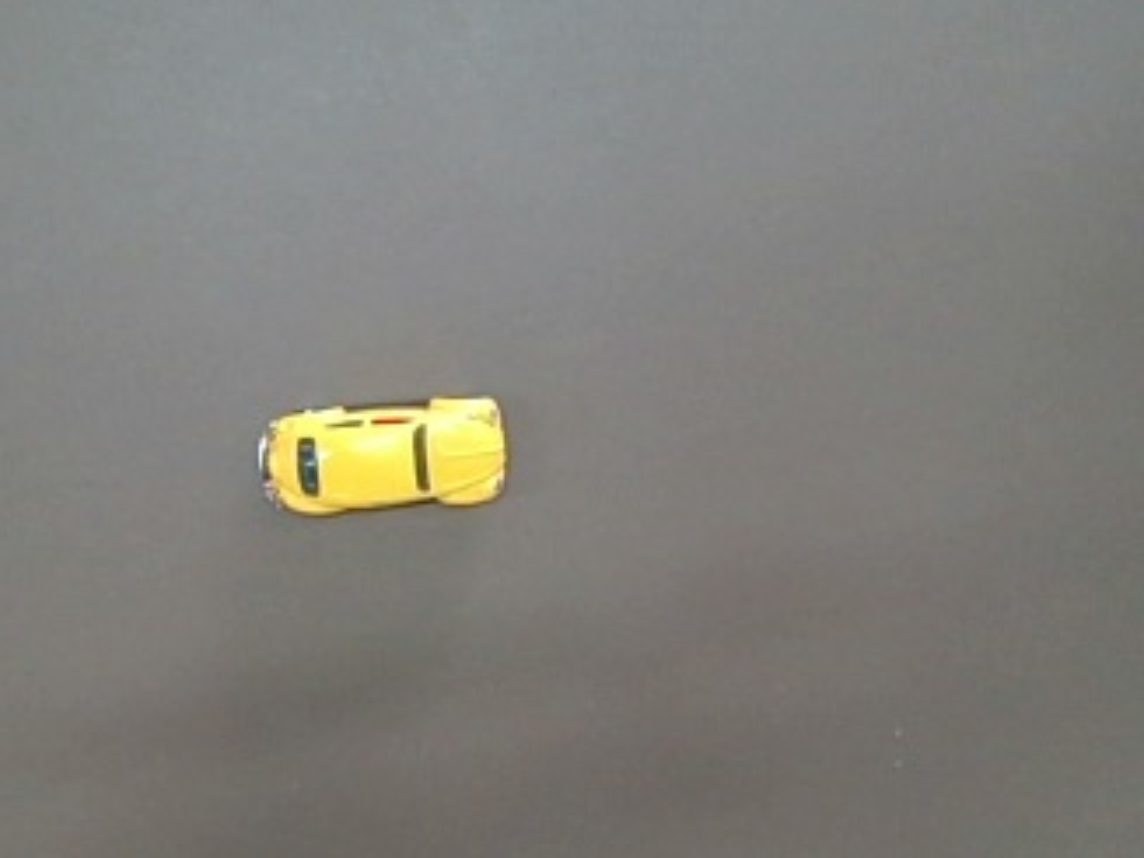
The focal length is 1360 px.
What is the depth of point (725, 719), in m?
0.647
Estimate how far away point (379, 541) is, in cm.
63.2
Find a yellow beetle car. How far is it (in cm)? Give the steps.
Pixel: (351, 457)
Edges: (259, 461), (504, 449)
Size in pixels = sqrt((504 - 259)^2 + (461 - 449)^2) = 245 px
Real size ≈ 10.9 cm
Distance = focal length * real size / size in pixels = 1360 * 10.9 / 245 = 60.5 cm
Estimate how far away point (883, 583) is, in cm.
63.6
